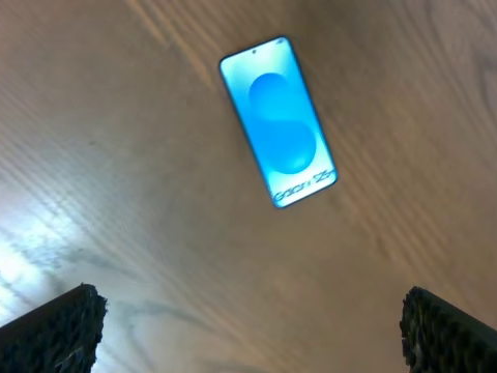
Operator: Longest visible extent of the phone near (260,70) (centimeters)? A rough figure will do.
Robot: 16
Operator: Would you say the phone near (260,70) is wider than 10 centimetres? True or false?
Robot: False.
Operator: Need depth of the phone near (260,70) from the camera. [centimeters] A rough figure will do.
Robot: 32
